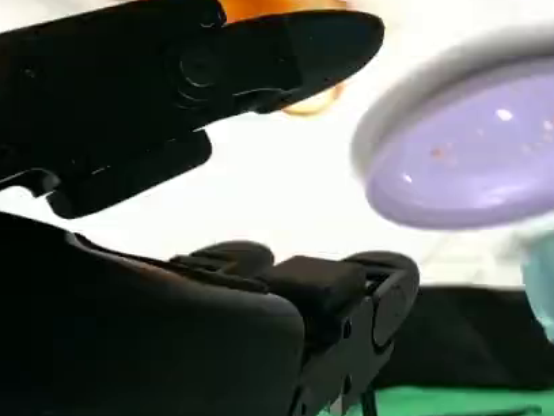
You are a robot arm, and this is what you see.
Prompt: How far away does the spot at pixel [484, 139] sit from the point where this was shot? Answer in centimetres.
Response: 35.6 centimetres

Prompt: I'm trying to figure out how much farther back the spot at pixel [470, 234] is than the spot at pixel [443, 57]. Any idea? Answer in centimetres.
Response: 23.0 centimetres

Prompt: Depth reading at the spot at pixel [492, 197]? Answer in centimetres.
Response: 42.2 centimetres

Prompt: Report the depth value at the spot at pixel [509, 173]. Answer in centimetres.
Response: 39.9 centimetres

